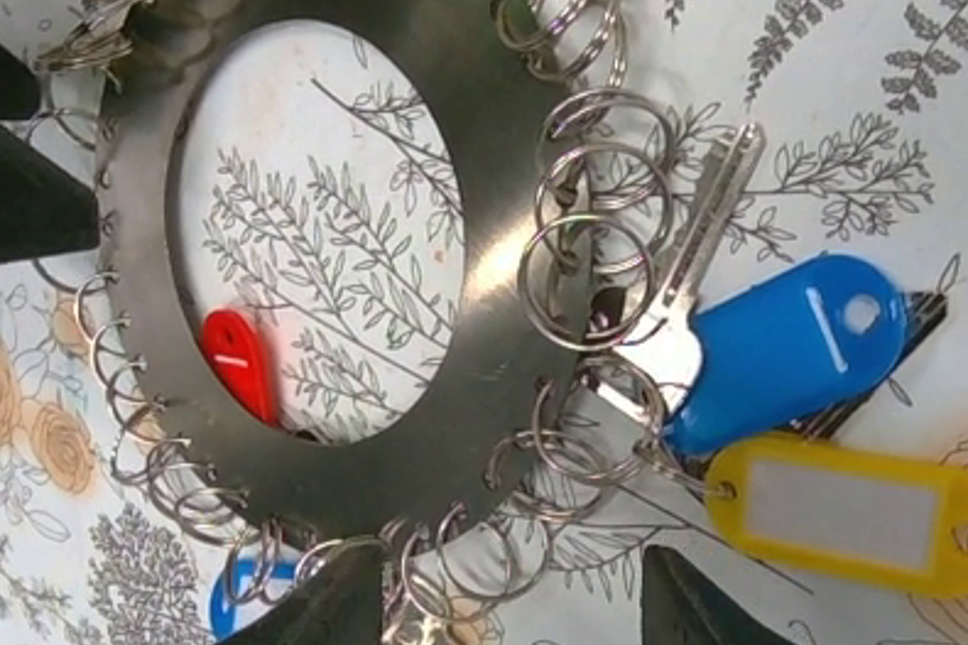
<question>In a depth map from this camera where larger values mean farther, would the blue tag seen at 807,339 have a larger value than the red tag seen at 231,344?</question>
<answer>No</answer>
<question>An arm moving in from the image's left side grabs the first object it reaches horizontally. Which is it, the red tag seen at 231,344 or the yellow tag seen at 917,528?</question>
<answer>The red tag</answer>
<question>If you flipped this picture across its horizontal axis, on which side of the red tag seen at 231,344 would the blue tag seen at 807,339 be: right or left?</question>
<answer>Right</answer>
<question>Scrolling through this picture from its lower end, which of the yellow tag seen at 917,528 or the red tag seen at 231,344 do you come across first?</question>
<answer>The yellow tag</answer>
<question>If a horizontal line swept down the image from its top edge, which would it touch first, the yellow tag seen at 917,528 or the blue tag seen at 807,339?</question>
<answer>The blue tag</answer>
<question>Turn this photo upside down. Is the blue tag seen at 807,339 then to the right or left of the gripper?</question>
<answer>Left</answer>
